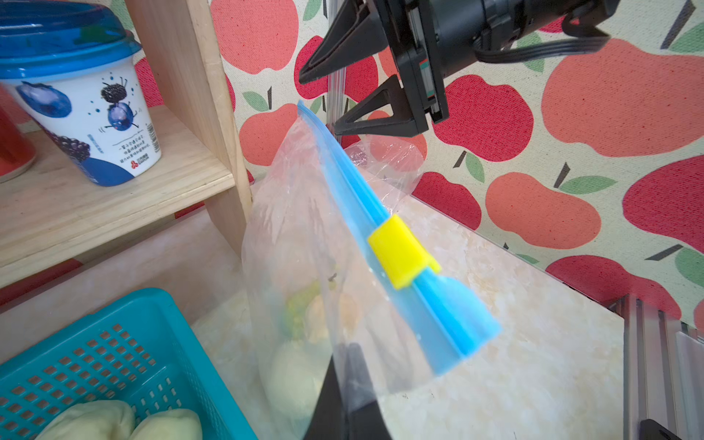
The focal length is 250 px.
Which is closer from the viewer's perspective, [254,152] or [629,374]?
[629,374]

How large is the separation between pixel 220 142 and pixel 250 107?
349 millimetres

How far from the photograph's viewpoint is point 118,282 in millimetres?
386

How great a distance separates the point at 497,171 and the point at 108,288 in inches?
27.83

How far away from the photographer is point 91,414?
0.228m

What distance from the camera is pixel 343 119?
0.223m

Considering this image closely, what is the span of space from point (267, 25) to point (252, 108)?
150 millimetres

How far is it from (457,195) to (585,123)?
0.810 feet

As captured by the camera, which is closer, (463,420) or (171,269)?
(463,420)

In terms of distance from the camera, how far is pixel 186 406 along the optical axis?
0.287m

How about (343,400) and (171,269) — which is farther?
(171,269)

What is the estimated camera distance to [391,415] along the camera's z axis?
0.298 m

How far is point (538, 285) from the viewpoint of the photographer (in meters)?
0.444

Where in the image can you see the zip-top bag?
[305, 228]

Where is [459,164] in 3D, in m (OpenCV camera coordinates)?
(0.248, -0.105, 0.544)

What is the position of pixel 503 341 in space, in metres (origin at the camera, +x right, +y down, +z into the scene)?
(0.237, 0.178, 0.371)

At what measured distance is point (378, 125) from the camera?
7.72 inches

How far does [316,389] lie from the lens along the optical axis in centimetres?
27.1
